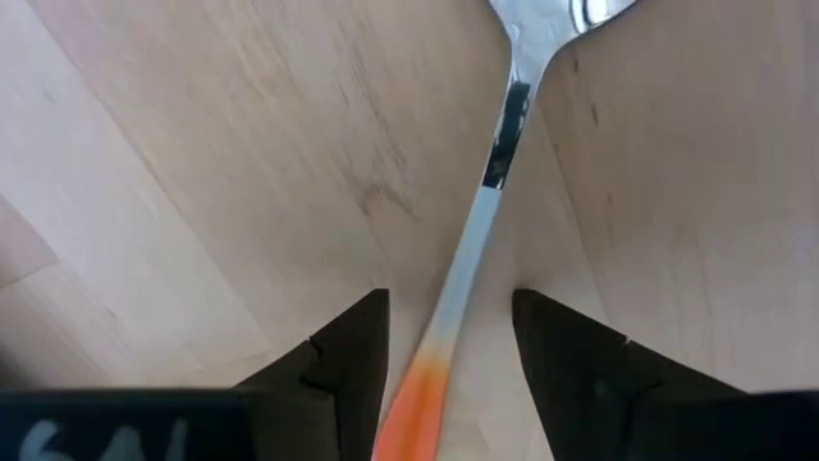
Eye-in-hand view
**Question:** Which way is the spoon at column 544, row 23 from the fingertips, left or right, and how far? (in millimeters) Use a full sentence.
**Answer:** The lateral offset of the spoon at column 544, row 23 from the gripper fingertips is 14 mm right.

